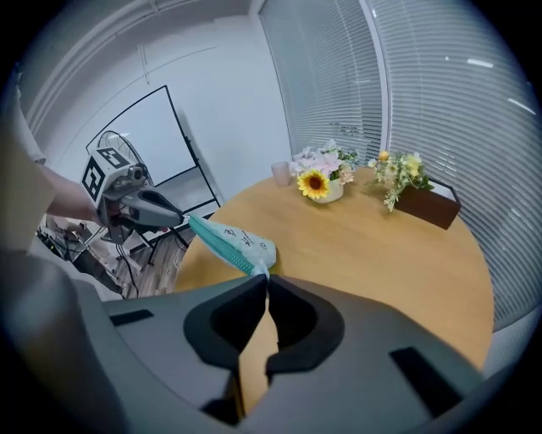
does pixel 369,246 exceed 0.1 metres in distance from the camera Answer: Yes
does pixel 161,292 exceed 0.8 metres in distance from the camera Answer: Yes
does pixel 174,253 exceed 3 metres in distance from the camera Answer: No
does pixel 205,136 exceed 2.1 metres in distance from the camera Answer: No
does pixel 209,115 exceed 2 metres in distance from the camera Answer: No
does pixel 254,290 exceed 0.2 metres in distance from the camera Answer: No
